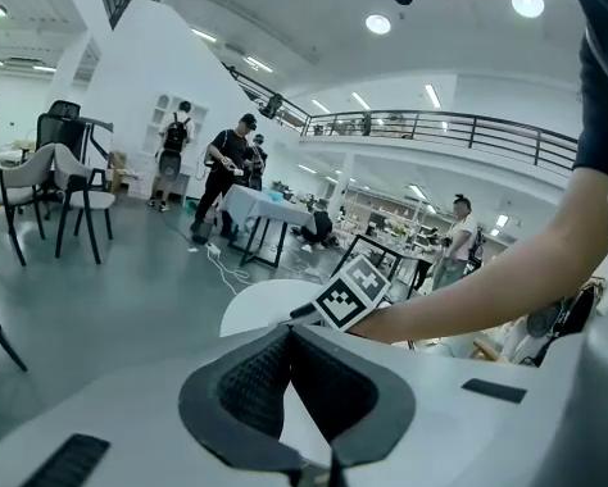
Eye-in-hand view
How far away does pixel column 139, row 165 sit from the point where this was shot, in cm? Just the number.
284
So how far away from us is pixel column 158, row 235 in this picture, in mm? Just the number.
2020
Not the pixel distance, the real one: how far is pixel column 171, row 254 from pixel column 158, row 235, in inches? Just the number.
21
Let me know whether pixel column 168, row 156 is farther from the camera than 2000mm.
yes
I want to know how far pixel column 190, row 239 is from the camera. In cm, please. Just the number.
232
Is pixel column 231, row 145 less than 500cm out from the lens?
yes
